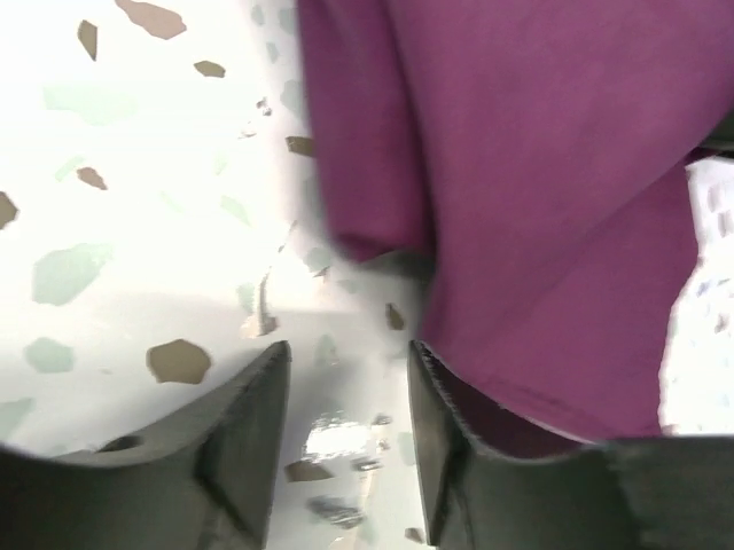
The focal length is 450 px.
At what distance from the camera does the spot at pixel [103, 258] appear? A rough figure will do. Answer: approximately 13 cm
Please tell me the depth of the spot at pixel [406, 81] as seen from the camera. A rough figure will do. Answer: approximately 14 cm
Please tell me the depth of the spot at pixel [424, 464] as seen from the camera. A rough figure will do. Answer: approximately 11 cm
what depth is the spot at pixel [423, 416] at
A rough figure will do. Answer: approximately 12 cm
